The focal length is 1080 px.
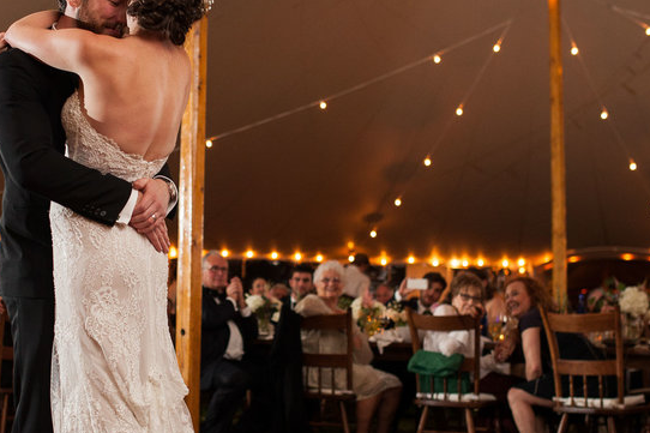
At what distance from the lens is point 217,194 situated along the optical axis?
1218 centimetres

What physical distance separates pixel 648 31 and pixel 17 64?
31.2 feet

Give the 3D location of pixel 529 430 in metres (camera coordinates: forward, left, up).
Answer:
(5.70, -1.06, -1.11)

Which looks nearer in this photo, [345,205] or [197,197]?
[197,197]

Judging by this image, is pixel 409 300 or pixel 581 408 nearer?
pixel 581 408

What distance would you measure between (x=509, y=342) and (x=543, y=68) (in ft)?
20.1

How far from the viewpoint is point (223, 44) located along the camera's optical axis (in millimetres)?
9890

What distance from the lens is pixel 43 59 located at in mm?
2347

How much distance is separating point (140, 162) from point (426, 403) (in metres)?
3.92

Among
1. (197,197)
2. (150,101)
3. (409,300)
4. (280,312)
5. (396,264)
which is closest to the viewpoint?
(150,101)

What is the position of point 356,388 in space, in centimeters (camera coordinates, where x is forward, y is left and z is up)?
(643, -19, -102)

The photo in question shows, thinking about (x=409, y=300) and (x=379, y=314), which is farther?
(x=409, y=300)

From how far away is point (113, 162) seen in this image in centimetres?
245

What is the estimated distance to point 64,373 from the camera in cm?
236

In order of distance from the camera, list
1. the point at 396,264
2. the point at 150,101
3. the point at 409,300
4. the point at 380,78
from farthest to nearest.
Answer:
the point at 396,264, the point at 380,78, the point at 409,300, the point at 150,101

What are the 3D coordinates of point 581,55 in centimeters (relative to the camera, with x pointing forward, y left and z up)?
(1155, -263, 165)

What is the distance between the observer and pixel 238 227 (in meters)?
13.0

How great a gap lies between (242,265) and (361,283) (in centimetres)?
313

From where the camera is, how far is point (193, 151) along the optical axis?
17.1ft

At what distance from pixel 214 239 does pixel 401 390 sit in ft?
22.3

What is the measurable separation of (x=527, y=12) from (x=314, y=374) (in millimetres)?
5873

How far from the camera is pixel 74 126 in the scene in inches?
96.3

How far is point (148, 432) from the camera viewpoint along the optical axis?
2.38 m
